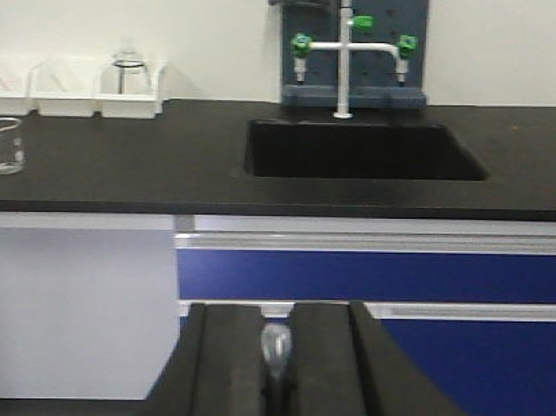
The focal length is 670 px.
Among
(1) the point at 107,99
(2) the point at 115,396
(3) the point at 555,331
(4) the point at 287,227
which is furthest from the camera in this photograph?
(2) the point at 115,396

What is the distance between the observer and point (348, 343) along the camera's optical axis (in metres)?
0.106

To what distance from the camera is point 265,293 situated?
1.276m

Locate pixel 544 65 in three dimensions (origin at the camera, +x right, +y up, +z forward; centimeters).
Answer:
(74.2, 39.9, 185.5)

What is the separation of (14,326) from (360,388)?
5.747 ft

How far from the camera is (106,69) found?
1703 mm

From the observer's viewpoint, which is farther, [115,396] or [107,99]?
[115,396]

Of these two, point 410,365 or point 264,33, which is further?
point 264,33

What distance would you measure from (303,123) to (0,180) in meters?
0.740

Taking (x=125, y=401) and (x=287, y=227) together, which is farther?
(x=125, y=401)

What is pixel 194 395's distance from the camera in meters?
0.092

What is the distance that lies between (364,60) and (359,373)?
1.773 metres

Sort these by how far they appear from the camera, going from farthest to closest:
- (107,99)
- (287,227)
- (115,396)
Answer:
(115,396)
(107,99)
(287,227)

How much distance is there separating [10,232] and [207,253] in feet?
1.994

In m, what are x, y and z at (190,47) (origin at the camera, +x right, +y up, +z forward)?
(-0.242, 0.441, 1.815)

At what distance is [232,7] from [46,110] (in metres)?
0.554

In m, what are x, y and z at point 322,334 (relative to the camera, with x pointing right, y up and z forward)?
(0.007, -0.020, 0.108)

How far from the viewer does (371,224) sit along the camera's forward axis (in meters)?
1.229

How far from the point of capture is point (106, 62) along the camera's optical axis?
1809 millimetres

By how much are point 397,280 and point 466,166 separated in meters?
0.369

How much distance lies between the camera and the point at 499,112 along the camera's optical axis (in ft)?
5.987

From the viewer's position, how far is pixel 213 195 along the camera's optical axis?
4.034 ft

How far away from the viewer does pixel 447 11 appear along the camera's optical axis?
5.888 feet
